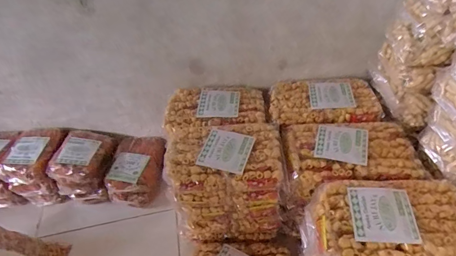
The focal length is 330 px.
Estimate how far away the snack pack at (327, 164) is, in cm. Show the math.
Opposite edges: (288, 204), (429, 174)
Actual span: about 30.9 cm
Span in pixels = sqrt((429 - 288)^2 + (204 - 174)^2) = 144 px
Depth = focal length * actual span / span in pixels = 330 * 30.9 / 144 = 70.8 cm
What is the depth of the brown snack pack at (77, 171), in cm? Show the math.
Opposite edges: (86, 130), (74, 199)
Actual span: about 21.4 cm
Span in pixels = sqrt((86 - 74)^2 + (199 - 130)^2) = 70 px
Depth = focal length * actual span / span in pixels = 330 * 21.4 / 70 = 100.9 cm
